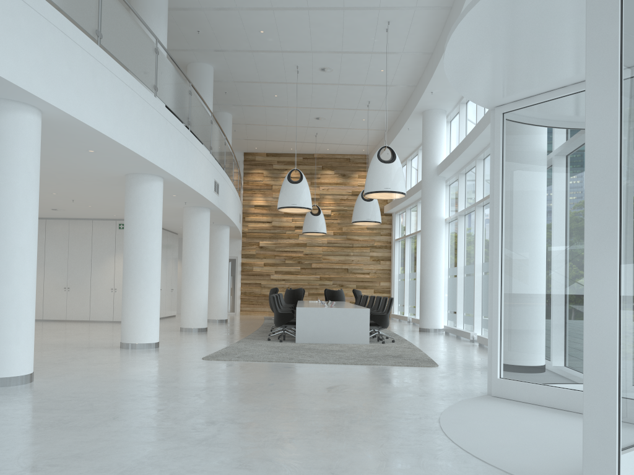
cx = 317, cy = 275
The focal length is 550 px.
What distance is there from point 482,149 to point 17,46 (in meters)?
9.49

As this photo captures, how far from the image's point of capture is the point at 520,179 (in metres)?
5.72

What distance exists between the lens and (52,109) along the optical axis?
6232 millimetres

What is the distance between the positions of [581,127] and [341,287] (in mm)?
17423

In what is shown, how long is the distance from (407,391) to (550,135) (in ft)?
10.0

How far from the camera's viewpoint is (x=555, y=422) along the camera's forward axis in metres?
4.72

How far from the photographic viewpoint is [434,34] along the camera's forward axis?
11.9 m

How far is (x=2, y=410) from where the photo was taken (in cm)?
477

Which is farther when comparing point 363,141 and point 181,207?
point 363,141

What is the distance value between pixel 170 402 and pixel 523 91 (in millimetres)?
4624

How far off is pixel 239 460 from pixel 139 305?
6.66 m

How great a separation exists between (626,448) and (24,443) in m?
3.77

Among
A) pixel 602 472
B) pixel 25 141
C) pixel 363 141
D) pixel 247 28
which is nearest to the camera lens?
pixel 602 472

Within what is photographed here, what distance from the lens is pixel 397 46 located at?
493 inches

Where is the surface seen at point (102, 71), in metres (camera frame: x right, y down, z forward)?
(-2.79, -2.66, 7.15)

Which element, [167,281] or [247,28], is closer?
[247,28]

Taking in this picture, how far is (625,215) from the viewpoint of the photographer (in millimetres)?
2852

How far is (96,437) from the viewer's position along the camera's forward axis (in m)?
4.00

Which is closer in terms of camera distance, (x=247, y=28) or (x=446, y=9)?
(x=446, y=9)

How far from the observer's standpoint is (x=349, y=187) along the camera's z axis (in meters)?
22.5

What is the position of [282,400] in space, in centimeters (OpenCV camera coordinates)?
(-34, 124, 546)

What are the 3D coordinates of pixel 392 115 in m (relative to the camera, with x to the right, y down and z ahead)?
(2.42, -5.10, 17.52)

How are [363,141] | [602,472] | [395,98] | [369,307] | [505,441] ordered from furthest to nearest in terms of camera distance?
[363,141] > [395,98] > [369,307] > [505,441] > [602,472]
